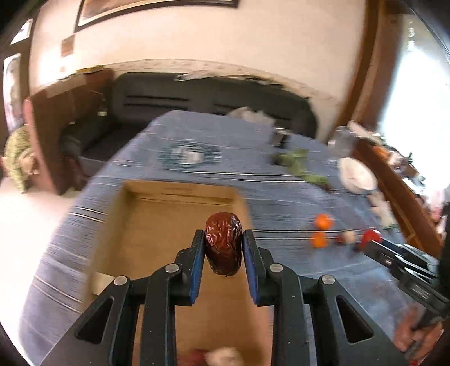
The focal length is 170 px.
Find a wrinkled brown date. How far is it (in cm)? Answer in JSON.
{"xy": [224, 243], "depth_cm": 10.5}
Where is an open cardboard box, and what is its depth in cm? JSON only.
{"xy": [157, 225], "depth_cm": 25.3}
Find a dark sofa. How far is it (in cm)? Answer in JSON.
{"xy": [197, 96], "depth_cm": 119.9}
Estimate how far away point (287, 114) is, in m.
1.265
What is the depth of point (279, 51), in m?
1.101
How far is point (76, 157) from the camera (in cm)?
89.8
